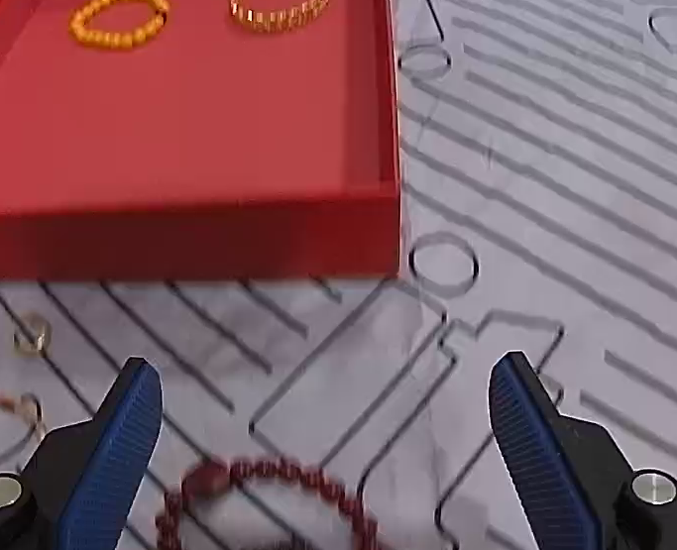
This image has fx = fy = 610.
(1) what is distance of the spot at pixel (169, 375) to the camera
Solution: 213 mm
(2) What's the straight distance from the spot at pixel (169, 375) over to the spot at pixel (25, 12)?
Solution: 287 mm
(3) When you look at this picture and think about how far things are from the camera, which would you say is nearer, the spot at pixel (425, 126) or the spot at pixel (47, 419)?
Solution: the spot at pixel (47, 419)
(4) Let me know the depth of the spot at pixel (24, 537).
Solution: 71 mm
